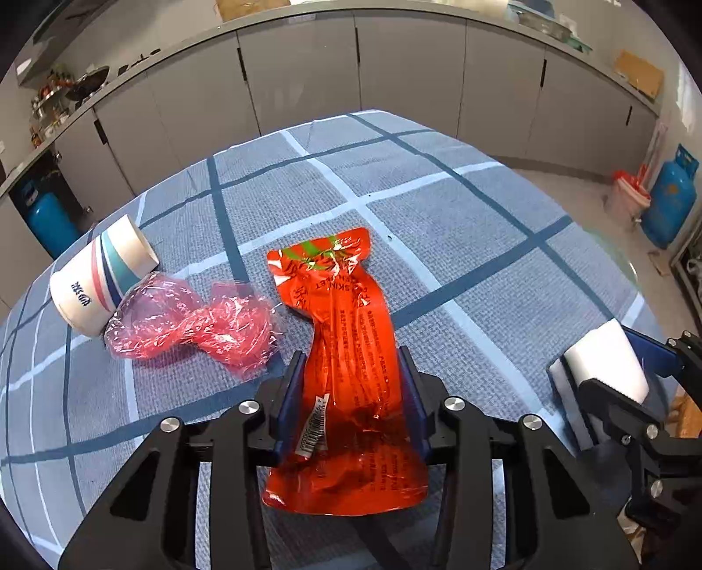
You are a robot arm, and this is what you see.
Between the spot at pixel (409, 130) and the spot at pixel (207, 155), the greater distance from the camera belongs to the spot at pixel (207, 155).
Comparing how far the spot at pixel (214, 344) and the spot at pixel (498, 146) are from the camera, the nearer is the spot at pixel (214, 344).
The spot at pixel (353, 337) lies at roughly 12.4 cm from the camera.
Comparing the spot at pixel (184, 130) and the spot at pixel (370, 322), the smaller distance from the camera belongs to the spot at pixel (370, 322).
